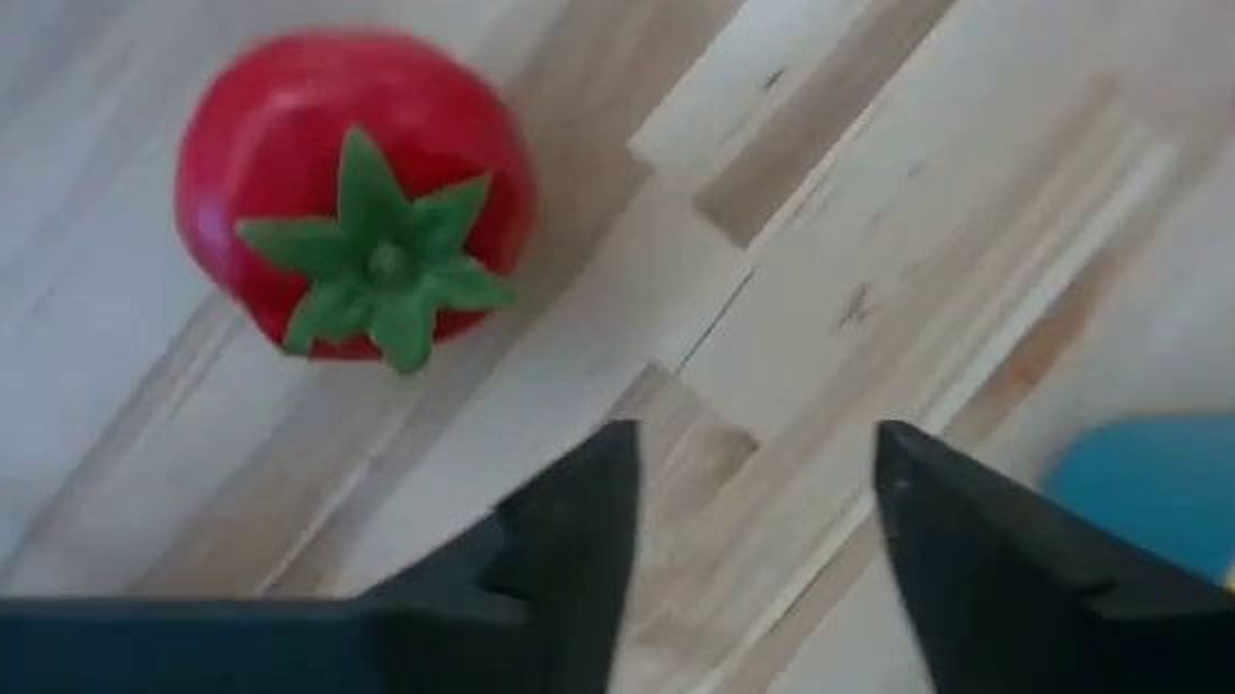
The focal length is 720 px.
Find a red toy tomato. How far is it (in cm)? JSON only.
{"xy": [359, 193], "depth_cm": 12.3}
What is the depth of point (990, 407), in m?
0.23
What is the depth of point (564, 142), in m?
0.19
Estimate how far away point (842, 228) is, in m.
0.21
